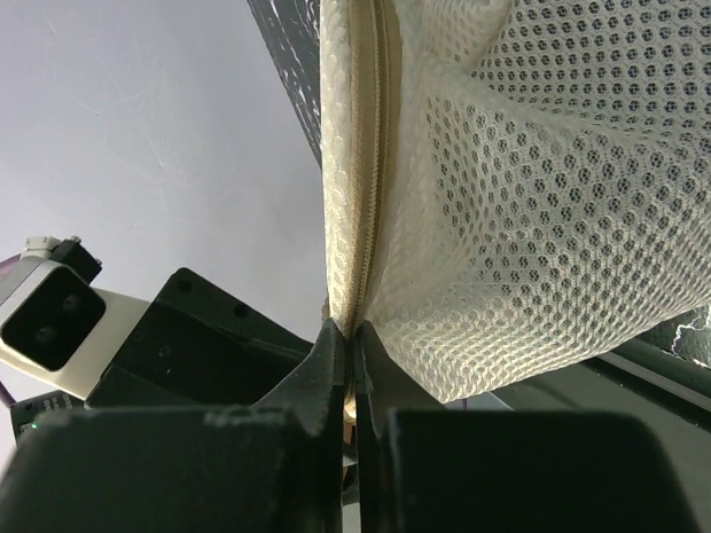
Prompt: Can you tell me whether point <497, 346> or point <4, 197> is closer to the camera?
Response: point <497, 346>

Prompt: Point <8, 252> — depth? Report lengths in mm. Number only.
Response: 623

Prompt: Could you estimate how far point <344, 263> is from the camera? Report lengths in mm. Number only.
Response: 131

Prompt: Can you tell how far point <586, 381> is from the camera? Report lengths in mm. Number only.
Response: 317

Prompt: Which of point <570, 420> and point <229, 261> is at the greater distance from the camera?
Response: point <229, 261>

